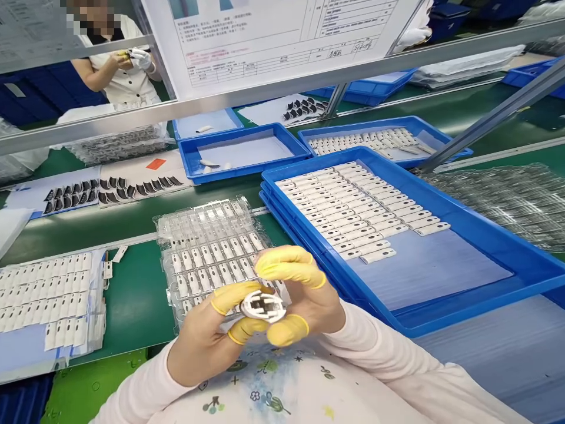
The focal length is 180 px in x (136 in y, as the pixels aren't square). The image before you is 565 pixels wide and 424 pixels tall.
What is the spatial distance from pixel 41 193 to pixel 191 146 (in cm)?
86.8

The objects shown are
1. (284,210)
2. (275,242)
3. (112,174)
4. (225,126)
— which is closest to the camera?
(284,210)

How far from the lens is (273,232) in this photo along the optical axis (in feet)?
2.304

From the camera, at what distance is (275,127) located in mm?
1044

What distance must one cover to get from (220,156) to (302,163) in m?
0.470

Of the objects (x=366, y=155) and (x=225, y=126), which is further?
(x=225, y=126)

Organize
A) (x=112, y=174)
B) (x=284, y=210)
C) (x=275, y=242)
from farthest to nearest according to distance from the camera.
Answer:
(x=112, y=174) > (x=275, y=242) > (x=284, y=210)

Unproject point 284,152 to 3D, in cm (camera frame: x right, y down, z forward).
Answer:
(0.4, -40.4, 99.4)

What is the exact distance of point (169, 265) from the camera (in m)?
0.513

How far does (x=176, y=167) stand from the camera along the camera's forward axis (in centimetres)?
83.0

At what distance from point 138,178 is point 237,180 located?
500 millimetres

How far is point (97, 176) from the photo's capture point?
739 mm

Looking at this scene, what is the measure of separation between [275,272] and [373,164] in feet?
2.305

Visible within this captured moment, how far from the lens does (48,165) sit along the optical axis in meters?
0.829

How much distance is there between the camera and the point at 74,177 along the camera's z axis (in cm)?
71.2

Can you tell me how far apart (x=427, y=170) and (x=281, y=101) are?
96.2 centimetres

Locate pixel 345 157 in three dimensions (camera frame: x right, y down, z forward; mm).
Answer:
(207, -254, 745)

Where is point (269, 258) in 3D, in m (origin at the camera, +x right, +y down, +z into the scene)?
(-0.012, 0.054, 0.168)

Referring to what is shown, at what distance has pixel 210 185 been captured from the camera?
843 millimetres

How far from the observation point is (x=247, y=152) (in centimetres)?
96.5

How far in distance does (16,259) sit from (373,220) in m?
1.378

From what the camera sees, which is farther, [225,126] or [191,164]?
[225,126]
